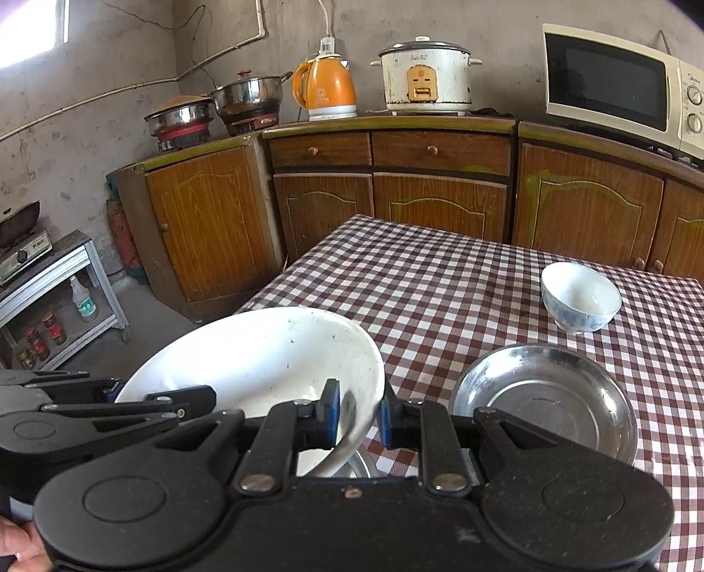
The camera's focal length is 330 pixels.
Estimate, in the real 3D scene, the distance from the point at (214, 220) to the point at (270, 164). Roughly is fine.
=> 11 in.
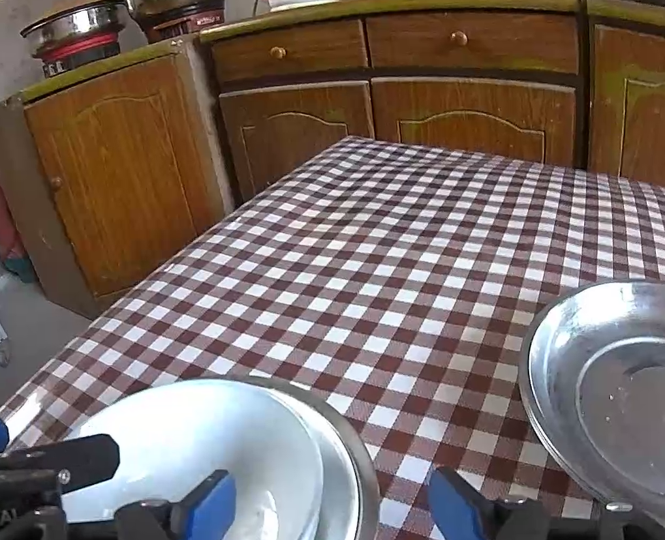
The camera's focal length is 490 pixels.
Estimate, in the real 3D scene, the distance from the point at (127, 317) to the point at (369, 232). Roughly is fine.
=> 10 in.
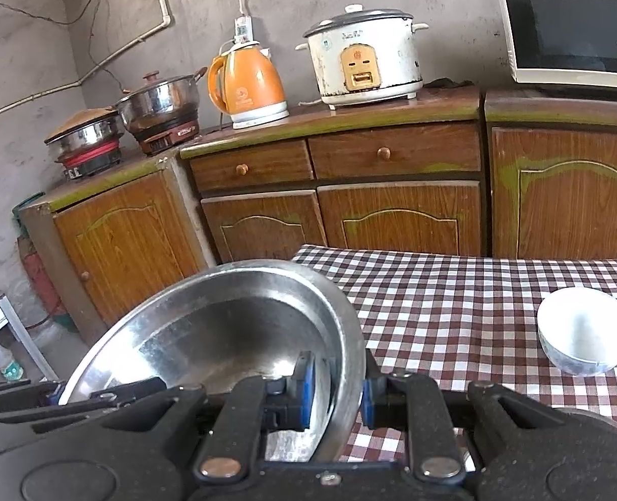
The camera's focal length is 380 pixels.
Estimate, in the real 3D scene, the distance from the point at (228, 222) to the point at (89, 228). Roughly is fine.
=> 16 in.
